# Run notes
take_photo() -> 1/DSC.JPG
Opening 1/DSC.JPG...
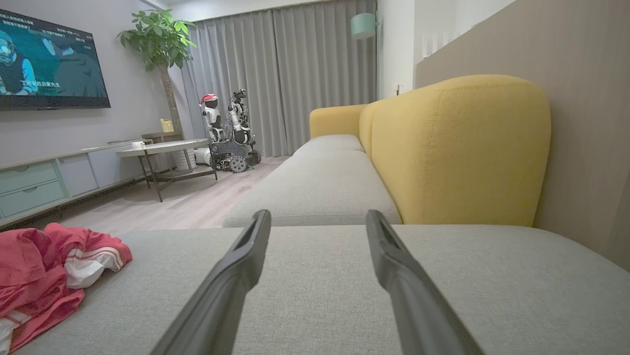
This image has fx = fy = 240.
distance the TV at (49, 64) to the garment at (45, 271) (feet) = 8.8
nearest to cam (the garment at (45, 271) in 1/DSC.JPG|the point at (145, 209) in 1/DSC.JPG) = garment at (45, 271) in 1/DSC.JPG
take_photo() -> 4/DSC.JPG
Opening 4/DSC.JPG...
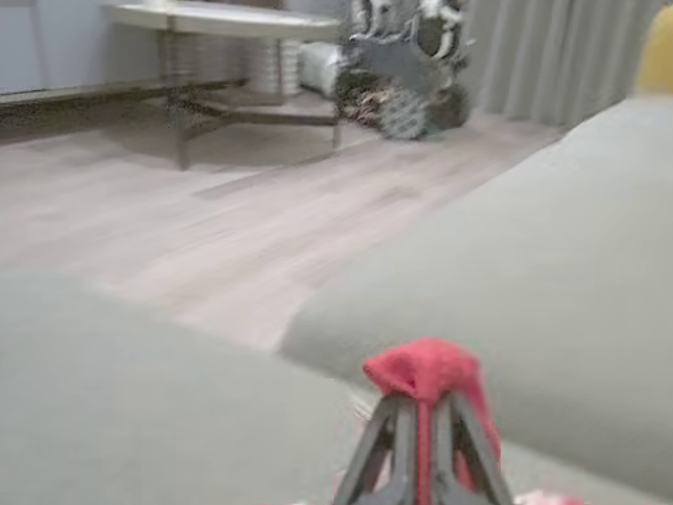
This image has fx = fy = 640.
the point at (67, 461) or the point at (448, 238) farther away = point at (448, 238)
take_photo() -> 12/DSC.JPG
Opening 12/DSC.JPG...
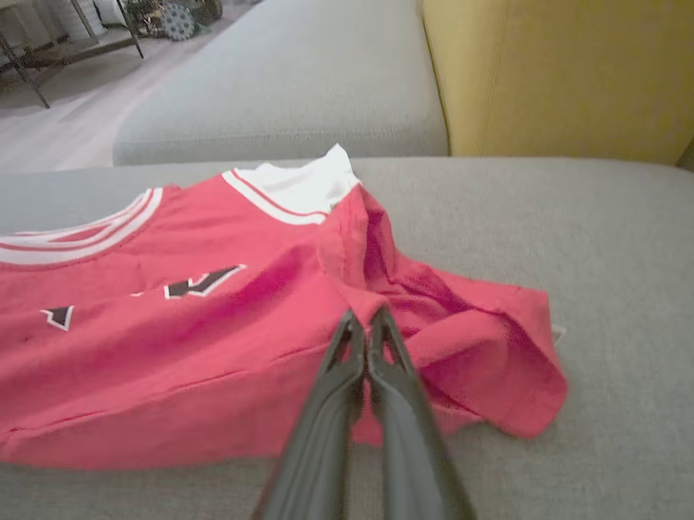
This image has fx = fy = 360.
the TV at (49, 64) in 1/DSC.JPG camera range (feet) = 6.2
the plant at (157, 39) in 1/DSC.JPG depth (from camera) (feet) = 9.1
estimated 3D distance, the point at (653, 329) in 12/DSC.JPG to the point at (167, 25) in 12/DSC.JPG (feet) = 9.8
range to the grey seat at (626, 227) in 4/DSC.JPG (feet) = 2.8
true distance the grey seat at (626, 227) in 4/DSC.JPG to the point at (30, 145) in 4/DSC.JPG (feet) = 6.8
